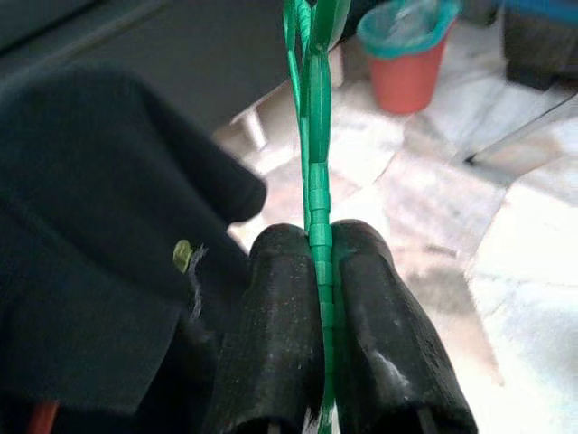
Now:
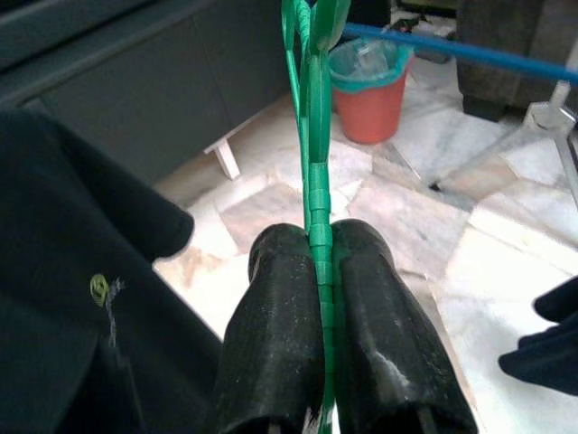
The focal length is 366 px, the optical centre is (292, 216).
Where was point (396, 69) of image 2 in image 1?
[436, 32]
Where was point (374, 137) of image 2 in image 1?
[407, 107]
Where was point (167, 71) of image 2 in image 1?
[196, 35]
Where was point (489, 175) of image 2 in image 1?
[531, 150]
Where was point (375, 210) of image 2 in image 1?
[405, 184]
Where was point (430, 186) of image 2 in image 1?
[465, 160]
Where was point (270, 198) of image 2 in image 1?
[297, 170]
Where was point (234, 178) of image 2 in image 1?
[260, 148]
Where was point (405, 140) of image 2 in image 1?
[440, 111]
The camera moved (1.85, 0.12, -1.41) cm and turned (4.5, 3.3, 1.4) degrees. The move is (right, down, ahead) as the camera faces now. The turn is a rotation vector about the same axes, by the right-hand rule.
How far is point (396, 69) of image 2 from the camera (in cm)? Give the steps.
Match in image 1: (436, 32)
Lens distortion: small
Without the rotation = (436, 32) rotated by (-4.5, -3.3, -1.4) degrees = (404, 67)
Disparity in x = 404 - 396 = 8 px, too small to triangulate
Depth ≈ 100.3 cm
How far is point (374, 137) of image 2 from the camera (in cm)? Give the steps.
Match in image 1: (407, 107)
Lens distortion: small
Without the rotation = (407, 107) rotated by (-4.5, -3.3, -1.4) degrees = (380, 137)
Disparity in x = 380 - 374 = 6 px, too small to triangulate
Depth ≈ 119.8 cm
